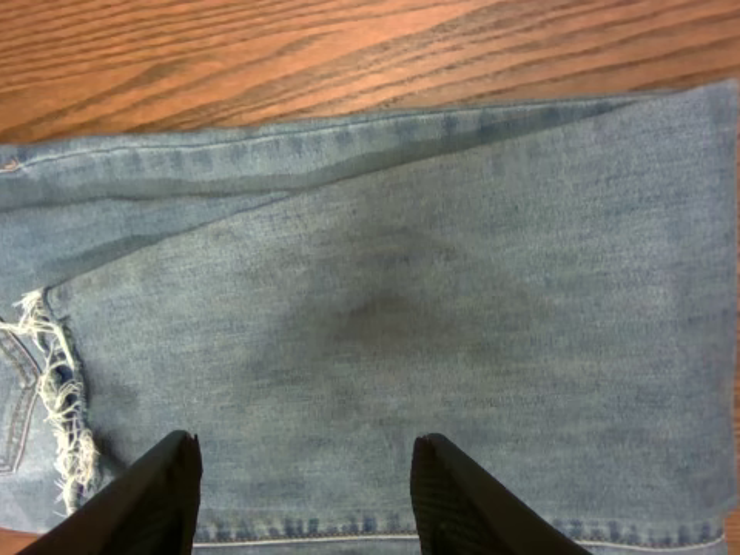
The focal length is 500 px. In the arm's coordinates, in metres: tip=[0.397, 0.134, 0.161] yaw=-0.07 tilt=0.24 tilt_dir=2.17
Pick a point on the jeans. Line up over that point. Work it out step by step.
Jeans: pixel (316, 290)
Spot straight below the gripper: (352, 275)
Error right in the image ≈ -0.018 m
Error up in the image ≈ -0.007 m
Image right, in the arm's axes = (cos(yaw), sin(yaw)) = (cos(-0.07), sin(-0.07)) = (0.998, -0.070)
Image up, in the arm's axes = (-sin(yaw), cos(yaw)) = (0.070, 0.998)
Move = error right · image right + error up · image up = -0.018 · (0.998, -0.070) + (-0.007) · (0.070, 0.998) = (-0.018, -0.006) m
Target = tip + move = (0.397, 0.134) + (-0.018, -0.006) = (0.379, 0.128) m
Length of the move = √((-0.018)² + (-0.006)²) = 0.019 m
Lined up to begin with (within 0.02 m)? 0.019 < 0.02, so yes
